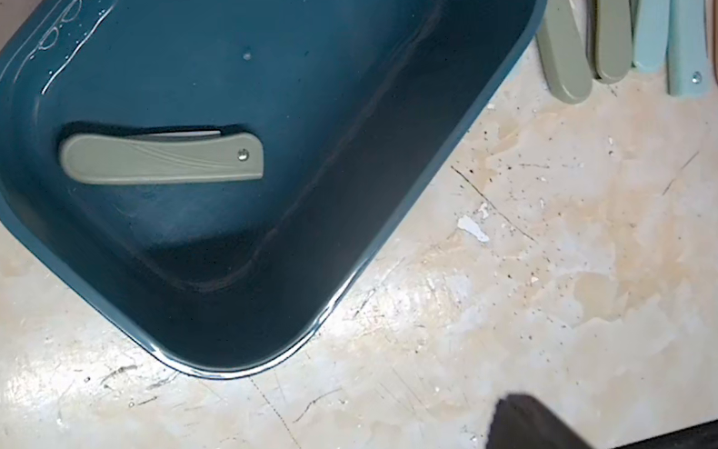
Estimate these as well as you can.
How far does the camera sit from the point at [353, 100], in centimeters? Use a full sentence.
The distance between the lens and the point at [353, 100] is 32.0 centimeters.

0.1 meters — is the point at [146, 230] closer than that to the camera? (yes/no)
no

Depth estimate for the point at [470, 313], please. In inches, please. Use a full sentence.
From where the picture was taken, the point at [470, 313] is about 14.9 inches away.

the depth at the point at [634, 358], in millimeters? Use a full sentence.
The distance between the lens and the point at [634, 358] is 431 millimeters.

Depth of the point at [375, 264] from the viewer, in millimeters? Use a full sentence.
The point at [375, 264] appears at a camera distance of 348 millimeters.

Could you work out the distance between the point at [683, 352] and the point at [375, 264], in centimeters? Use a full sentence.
The actual distance between the point at [683, 352] and the point at [375, 264] is close to 20.7 centimeters.

